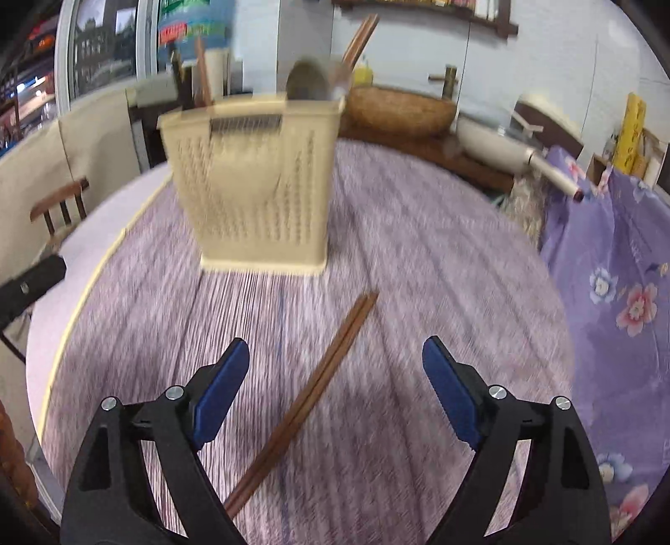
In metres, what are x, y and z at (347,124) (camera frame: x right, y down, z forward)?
(0.038, -0.460, 0.722)

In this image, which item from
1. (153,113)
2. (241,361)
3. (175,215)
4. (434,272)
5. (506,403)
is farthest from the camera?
(153,113)

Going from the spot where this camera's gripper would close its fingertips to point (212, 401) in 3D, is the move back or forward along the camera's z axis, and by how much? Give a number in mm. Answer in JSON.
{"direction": "back", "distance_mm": 59}

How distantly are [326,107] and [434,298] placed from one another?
18.8cm

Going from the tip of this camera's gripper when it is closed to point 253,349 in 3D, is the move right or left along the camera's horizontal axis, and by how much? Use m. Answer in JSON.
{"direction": "left", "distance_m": 0.064}

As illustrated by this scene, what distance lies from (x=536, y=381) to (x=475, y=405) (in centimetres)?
18.2

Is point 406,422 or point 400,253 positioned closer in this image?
point 406,422

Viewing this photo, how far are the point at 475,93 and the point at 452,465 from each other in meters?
1.14

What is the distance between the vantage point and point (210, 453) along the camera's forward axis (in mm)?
121

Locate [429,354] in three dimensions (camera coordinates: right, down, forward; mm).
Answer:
(40, 36, 101)

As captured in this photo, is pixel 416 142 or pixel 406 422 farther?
pixel 416 142

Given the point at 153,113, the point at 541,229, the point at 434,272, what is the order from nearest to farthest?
the point at 434,272
the point at 541,229
the point at 153,113

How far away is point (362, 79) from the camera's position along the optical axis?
83.5 cm

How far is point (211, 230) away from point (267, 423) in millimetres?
164

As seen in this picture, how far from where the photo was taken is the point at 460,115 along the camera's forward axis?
56.6 cm

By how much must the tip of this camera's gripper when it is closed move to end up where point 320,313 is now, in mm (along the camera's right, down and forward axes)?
(-14, -1, 83)

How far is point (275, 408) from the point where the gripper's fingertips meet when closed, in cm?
7.3

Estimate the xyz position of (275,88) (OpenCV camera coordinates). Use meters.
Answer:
(-0.203, -0.614, 0.695)

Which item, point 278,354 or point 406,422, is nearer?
point 406,422

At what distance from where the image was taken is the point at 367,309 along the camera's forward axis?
0.22 meters

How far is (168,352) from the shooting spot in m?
0.17

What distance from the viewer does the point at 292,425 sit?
0.14 metres

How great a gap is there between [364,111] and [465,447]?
0.78 metres

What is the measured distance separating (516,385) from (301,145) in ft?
0.83

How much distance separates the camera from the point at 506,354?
187mm

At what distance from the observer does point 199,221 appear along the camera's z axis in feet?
0.66

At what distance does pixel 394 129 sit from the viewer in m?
0.65
